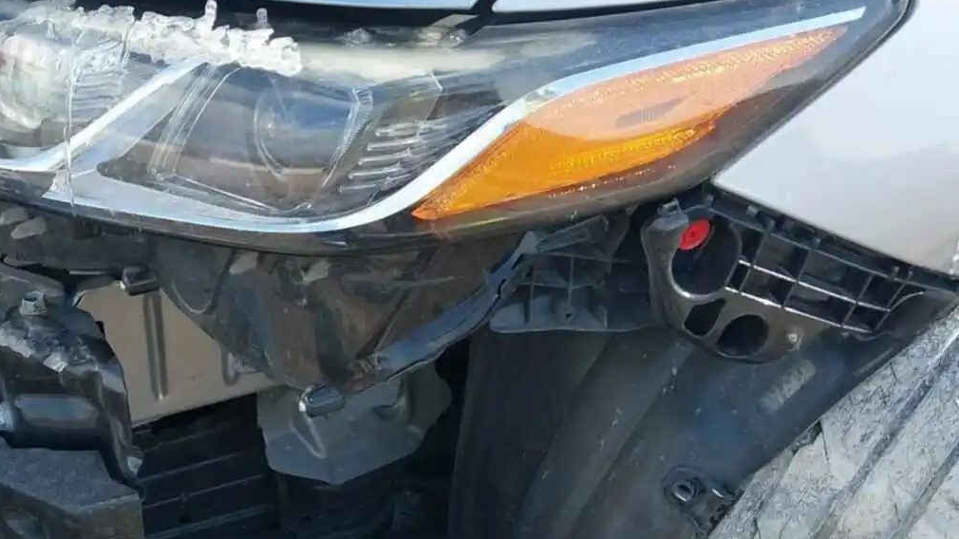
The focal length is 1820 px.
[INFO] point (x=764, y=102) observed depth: 98.2 centimeters
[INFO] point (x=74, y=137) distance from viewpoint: 101.2 centimeters
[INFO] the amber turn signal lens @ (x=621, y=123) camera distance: 97.3 centimeters
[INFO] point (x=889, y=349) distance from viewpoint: 108.3 centimeters
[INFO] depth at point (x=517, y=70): 97.5 centimeters
